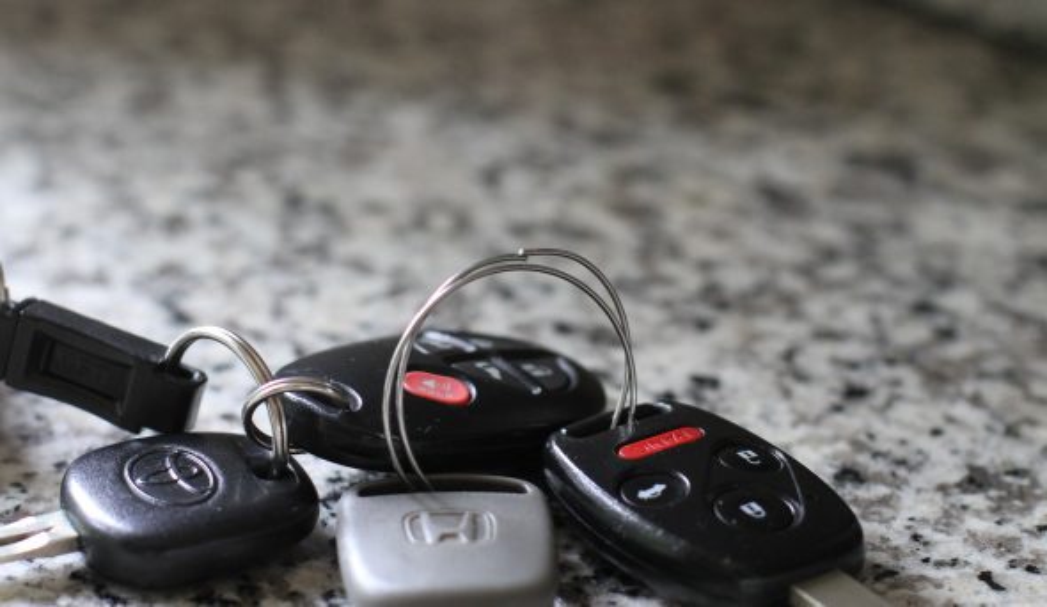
What is the longest dimension of the honda h logo at <449, 526>?
0.014 m

Tell me how wide the small metal key ring at <471, 277> is.
Options: 0.019 m | 0.040 m | 0.009 m | 0.004 m
0.040 m

what depth is the honda h logo at <449, 526> at
Options: 0.508 m | 1.403 m | 0.844 m | 0.306 m
0.306 m

